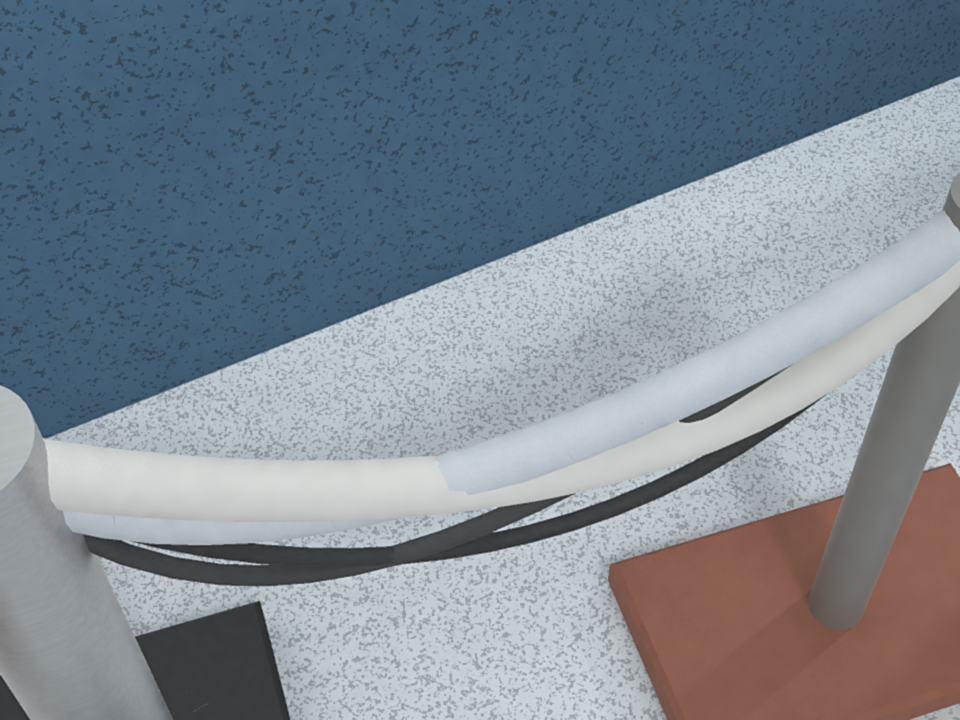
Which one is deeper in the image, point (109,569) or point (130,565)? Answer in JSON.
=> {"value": "point (109,569)"}
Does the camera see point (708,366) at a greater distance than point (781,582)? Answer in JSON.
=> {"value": false}
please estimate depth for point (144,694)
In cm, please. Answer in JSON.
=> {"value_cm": 33.5}
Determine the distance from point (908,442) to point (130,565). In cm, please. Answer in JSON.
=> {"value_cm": 19.2}
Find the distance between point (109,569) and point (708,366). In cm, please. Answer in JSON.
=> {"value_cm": 24.6}
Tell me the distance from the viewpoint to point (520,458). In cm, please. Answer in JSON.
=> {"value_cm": 31.4}
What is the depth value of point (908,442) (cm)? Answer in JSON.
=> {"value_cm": 35.7}
